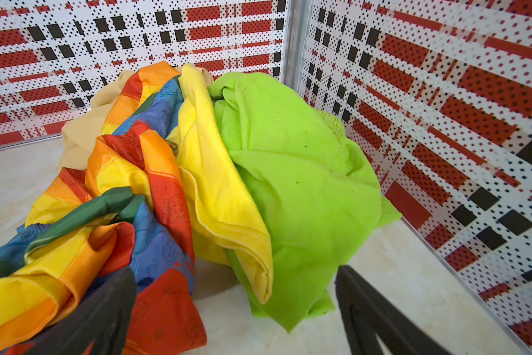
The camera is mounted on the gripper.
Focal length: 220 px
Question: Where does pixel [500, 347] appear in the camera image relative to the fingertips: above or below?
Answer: Below.

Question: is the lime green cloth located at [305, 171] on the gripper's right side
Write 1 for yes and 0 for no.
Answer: 1

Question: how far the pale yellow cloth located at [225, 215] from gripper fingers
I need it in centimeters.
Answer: 12.1 centimeters.

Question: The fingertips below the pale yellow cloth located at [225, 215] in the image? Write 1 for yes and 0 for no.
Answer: 1.

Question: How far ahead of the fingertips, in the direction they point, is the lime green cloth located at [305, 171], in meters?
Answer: 0.108 meters.

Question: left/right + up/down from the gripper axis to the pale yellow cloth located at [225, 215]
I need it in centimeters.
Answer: 1.1 centimeters left, then 5.7 centimeters down.

